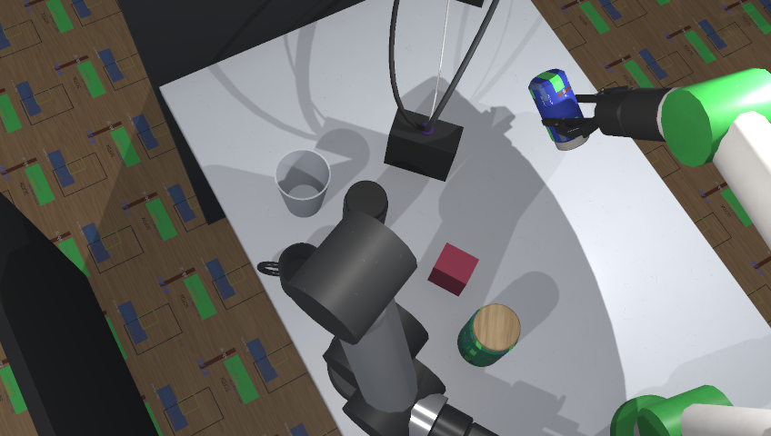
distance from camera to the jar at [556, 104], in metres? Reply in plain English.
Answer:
Estimated at 1.16 m.
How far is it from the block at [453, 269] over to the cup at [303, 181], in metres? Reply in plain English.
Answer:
Just about 0.31 m.
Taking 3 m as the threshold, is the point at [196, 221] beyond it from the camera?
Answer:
No.
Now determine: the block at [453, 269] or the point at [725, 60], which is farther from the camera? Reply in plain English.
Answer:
The point at [725, 60] is deeper.
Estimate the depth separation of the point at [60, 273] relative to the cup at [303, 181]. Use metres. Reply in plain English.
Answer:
Around 0.31 m, I think.
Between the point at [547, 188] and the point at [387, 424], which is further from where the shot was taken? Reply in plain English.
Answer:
I'd go with the point at [547, 188].
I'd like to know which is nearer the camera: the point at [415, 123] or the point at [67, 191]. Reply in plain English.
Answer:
Should be the point at [415, 123].
